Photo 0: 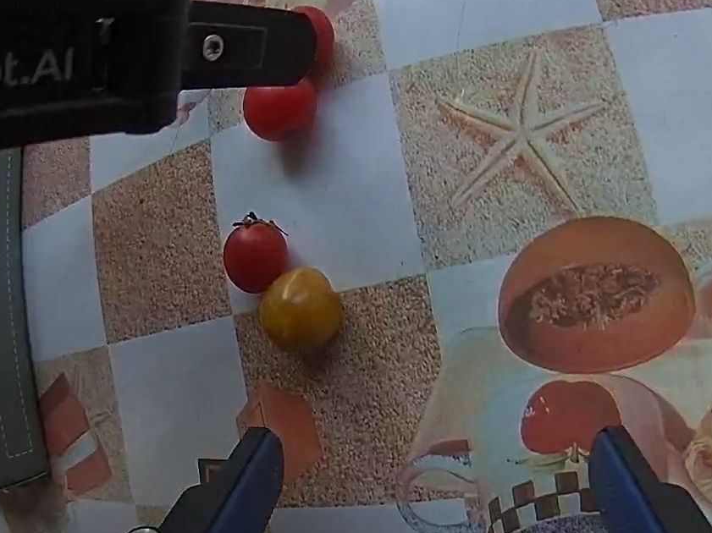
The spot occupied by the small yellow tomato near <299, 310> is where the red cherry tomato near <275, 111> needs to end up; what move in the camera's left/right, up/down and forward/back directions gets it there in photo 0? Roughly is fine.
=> Right 0 inches, then down 2 inches, then back 0 inches.
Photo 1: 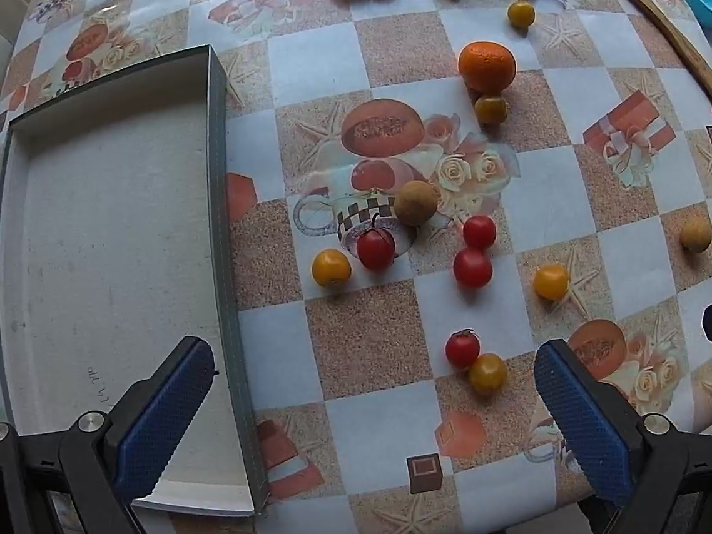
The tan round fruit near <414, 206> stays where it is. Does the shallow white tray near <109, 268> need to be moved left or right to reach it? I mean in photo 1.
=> Right.
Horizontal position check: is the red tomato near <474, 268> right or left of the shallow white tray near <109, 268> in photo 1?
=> Right.
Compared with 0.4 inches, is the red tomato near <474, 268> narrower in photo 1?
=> No.
